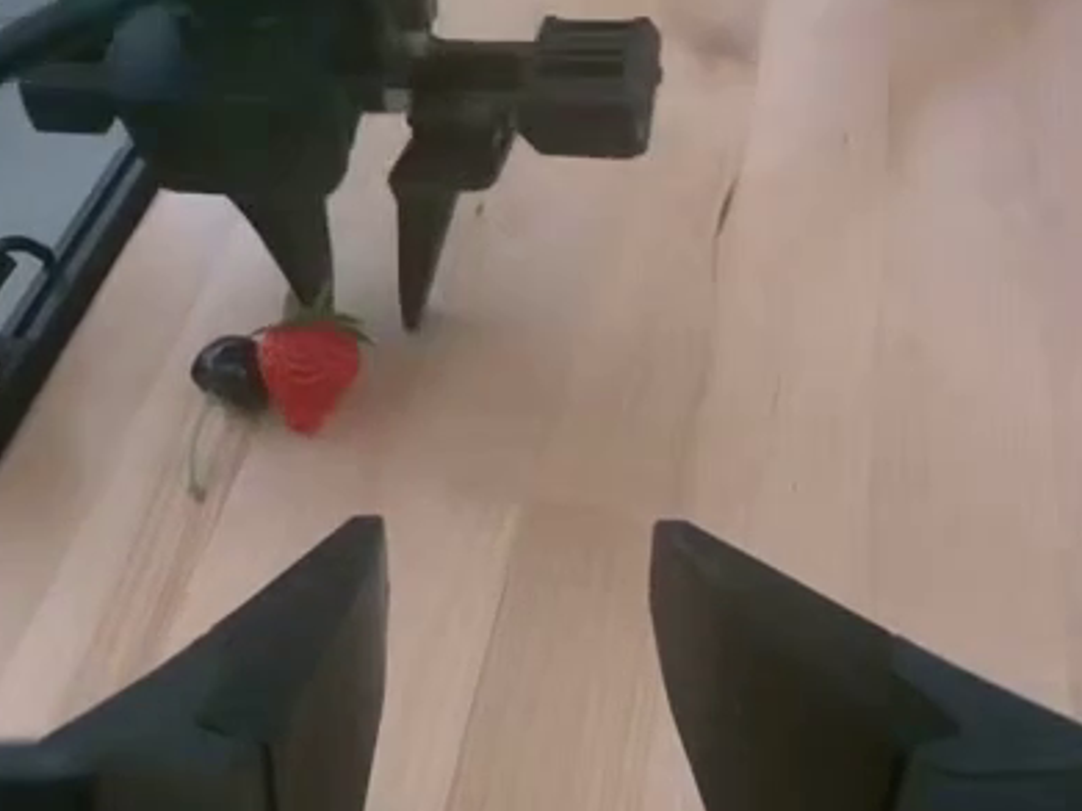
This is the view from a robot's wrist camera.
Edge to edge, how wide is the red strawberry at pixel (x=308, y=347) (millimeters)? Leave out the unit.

31

